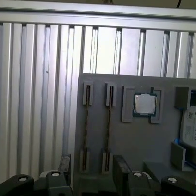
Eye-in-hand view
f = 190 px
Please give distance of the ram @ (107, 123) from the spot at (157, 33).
Somewhere around 16.9 centimeters.
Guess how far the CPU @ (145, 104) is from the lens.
31.0 centimeters from the camera.
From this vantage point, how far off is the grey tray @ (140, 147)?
32.4 centimeters.
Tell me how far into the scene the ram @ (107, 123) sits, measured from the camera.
Around 31.7 centimeters.
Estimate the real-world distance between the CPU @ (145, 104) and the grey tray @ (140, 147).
About 7.4 centimeters apart.
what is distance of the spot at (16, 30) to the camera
30.4 centimeters, roughly.
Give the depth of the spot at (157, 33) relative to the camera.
Depth: 32.4 centimeters.
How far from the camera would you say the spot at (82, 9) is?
I'd say 31.0 centimeters.
